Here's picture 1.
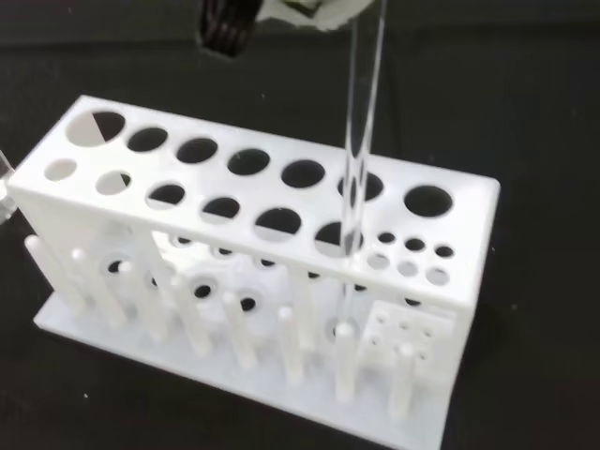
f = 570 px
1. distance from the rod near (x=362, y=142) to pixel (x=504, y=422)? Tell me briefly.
approx 17.6 cm
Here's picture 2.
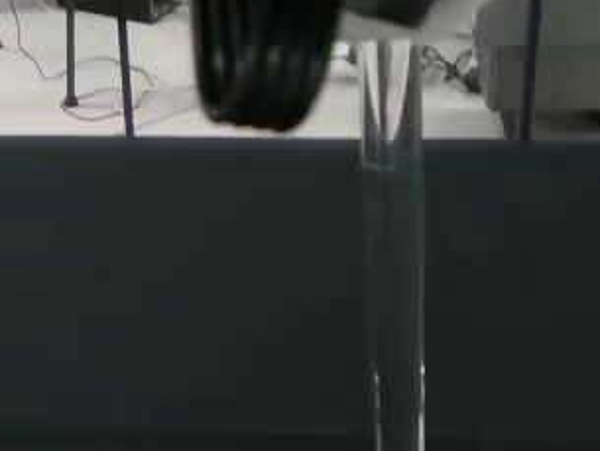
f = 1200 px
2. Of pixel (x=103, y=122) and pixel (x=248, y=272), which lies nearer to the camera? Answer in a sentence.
Pixel (x=248, y=272) is nearer the lens.
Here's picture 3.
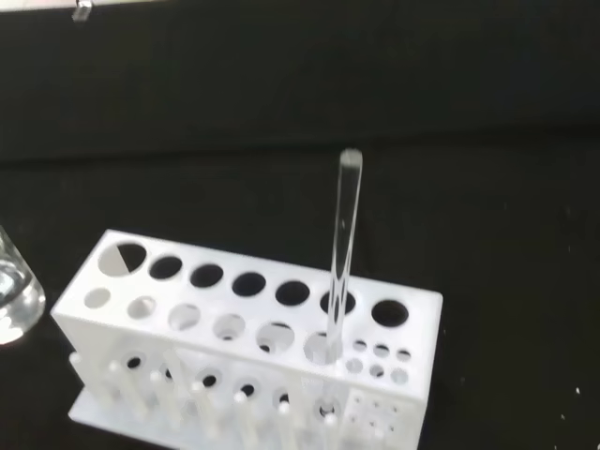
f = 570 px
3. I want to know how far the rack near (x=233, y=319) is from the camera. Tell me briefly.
Close to 34.4 cm.
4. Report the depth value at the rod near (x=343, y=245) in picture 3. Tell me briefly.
Somewhere near 22.6 cm.
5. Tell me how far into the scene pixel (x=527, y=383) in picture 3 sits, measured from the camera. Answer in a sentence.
Its depth is about 39.7 cm.
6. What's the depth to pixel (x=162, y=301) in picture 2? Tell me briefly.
Looks like 71.1 cm.
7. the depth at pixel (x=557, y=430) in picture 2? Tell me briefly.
Roughly 61.6 cm from the viewpoint.
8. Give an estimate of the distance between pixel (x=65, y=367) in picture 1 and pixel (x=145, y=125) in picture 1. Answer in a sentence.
It comes to 14.0 cm.
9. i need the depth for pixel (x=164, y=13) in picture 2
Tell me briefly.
Around 318.6 cm.
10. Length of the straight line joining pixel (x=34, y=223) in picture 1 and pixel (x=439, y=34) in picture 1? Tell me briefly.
roughly 35.4 cm
